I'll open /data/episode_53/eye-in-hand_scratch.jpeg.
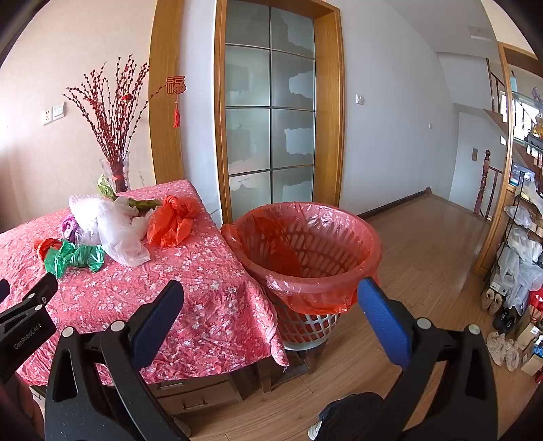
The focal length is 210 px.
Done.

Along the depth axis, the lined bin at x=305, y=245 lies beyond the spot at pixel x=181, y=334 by 11.8 inches.
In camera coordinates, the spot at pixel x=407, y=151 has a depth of 86.2 inches.
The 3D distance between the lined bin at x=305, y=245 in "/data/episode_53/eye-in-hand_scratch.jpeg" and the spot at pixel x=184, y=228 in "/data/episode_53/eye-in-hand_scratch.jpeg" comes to 12.5 inches.
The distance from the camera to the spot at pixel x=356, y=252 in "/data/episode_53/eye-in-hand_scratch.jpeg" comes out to 16.5 inches.
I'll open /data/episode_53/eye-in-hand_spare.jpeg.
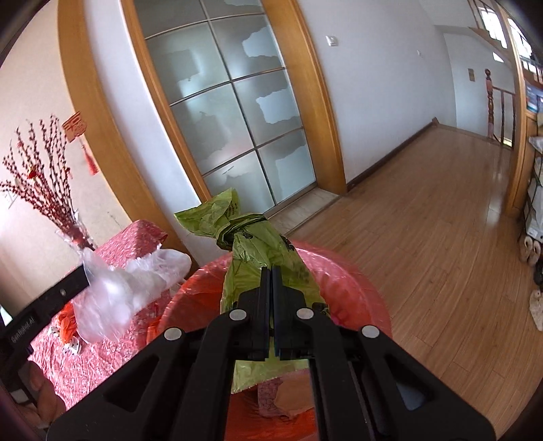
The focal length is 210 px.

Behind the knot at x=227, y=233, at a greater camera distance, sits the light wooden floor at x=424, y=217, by 40.3 inches.
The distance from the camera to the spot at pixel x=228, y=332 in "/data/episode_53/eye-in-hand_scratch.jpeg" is 10.7 inches.
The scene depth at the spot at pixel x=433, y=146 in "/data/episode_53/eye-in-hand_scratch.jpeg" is 103.9 inches.
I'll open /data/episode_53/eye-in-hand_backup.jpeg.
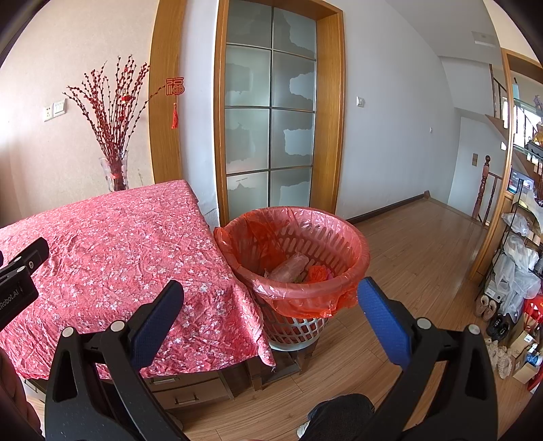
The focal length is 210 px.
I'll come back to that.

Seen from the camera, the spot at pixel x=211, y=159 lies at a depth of 45.1 inches.
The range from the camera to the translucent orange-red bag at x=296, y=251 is 21.7 inches.
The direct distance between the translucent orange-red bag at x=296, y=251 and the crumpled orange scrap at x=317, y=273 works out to 3.4 inches.
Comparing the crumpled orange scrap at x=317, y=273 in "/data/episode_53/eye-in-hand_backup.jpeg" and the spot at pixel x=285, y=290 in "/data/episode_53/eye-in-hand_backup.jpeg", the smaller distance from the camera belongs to the spot at pixel x=285, y=290 in "/data/episode_53/eye-in-hand_backup.jpeg".
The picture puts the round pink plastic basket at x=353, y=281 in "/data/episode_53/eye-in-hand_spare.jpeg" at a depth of 8.4 inches.
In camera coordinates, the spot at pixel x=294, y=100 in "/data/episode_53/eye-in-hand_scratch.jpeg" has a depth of 60.5 inches.
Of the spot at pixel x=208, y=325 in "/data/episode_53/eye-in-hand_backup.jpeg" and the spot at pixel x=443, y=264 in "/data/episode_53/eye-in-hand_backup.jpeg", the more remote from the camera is the spot at pixel x=443, y=264 in "/data/episode_53/eye-in-hand_backup.jpeg".
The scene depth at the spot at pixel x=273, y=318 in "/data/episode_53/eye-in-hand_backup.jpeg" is 14.0 inches.
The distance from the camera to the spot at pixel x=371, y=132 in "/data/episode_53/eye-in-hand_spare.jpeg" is 62.7 inches.
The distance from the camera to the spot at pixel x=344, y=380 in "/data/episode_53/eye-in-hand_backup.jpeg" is 28.0 inches.
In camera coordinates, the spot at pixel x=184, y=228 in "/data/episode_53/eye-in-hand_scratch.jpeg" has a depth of 12.8 inches.
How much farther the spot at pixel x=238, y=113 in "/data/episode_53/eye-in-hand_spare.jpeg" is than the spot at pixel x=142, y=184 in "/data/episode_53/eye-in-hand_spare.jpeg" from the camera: 16.5 inches.
